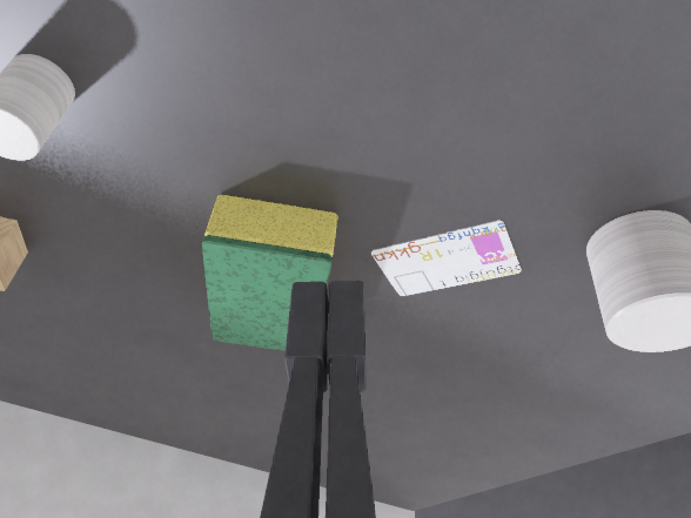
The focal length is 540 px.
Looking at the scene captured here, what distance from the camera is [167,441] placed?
0.675 meters

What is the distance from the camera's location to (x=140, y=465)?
0.670m

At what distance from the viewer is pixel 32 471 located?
0.609m

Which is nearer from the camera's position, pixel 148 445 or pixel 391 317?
pixel 391 317

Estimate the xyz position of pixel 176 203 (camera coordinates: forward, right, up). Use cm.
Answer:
(33.3, -10.3, 3.4)

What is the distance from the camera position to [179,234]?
356mm

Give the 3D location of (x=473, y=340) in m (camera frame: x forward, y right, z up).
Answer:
(0.427, 0.101, -0.064)

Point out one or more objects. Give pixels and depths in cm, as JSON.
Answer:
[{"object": "card", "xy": [449, 259], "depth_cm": 35.0}, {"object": "sponge", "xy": [261, 266], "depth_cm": 31.0}, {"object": "cylinder", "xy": [24, 107], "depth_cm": 24.1}]

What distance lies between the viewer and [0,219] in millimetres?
356

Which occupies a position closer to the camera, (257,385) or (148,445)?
(257,385)

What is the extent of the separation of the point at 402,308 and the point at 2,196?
0.274 meters

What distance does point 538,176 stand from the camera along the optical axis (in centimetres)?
29.0

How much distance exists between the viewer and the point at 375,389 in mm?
511

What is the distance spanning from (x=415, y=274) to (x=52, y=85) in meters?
0.234

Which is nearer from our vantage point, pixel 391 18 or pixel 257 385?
pixel 391 18

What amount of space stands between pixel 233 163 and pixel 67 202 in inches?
4.68

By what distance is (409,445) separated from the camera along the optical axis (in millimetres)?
618

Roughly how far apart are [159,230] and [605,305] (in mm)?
274
